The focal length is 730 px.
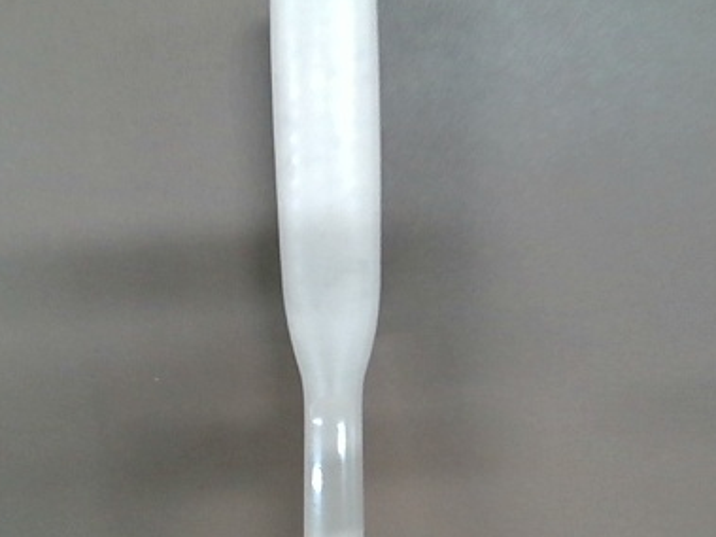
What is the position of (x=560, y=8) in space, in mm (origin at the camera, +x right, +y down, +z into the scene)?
(81, -104, 303)

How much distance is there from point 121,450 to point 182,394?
0.141ft

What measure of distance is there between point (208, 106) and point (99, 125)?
0.048 metres

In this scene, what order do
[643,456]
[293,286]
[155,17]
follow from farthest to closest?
[643,456] → [155,17] → [293,286]

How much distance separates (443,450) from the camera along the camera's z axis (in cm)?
33.7

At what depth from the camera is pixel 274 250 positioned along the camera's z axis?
0.325m

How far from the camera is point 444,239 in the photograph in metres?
0.320

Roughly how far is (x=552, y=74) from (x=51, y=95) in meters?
0.210

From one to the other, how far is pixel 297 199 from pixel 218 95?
7.2cm

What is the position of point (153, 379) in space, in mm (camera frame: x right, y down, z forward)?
(-95, 52, 338)

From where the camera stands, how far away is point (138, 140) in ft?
1.050

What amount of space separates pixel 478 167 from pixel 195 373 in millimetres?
157

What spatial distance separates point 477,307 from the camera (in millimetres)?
324

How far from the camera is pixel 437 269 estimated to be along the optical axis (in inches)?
12.69

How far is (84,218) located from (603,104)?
8.96 inches

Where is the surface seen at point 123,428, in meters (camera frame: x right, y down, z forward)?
(-0.111, 0.076, 0.343)

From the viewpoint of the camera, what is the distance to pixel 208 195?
322 millimetres

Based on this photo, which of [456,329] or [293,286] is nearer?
[293,286]

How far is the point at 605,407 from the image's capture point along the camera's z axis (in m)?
0.329

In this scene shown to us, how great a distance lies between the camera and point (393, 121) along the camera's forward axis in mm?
313

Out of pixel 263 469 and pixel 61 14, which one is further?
pixel 263 469

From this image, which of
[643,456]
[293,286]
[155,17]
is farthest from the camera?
[643,456]
